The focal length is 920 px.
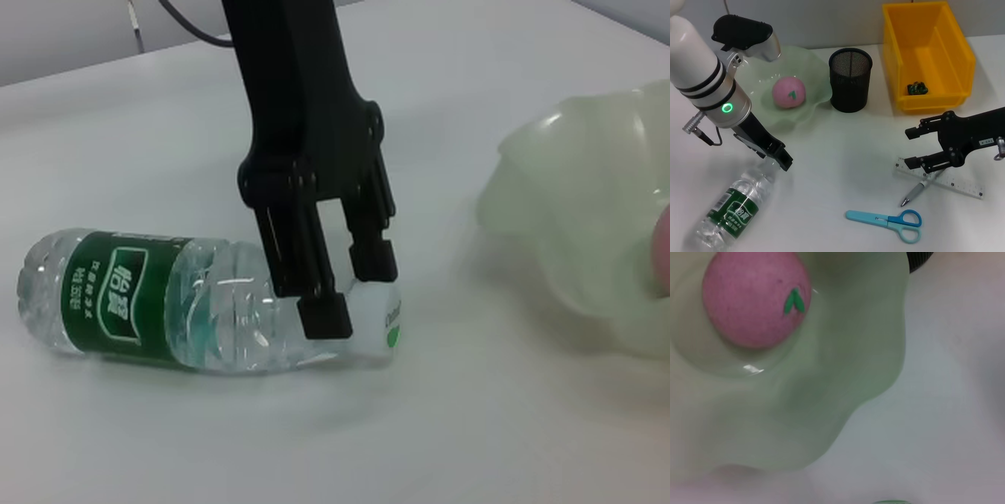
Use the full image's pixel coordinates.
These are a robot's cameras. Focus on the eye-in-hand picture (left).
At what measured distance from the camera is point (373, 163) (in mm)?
362

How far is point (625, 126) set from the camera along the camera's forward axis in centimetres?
49.3

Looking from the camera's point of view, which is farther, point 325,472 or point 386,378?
point 386,378

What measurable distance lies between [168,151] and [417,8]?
0.994 feet

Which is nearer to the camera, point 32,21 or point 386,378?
point 386,378

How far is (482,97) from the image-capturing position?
65.0 cm

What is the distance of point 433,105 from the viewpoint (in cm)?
65.0

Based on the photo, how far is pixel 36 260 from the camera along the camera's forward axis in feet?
1.43

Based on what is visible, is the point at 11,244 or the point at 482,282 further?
the point at 11,244

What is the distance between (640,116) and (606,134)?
0.070ft

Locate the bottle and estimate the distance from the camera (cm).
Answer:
(163, 312), 40.2 cm

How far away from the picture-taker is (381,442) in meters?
0.38

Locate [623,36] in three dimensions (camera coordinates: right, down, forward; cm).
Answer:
(21.8, -16.4, 71.2)

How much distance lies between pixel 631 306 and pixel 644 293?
0.01m

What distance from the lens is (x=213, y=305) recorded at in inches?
15.73

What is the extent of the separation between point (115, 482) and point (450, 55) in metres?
0.46

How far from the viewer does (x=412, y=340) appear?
432mm

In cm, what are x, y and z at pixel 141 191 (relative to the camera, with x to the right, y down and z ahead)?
(-12.5, -3.9, 59.3)
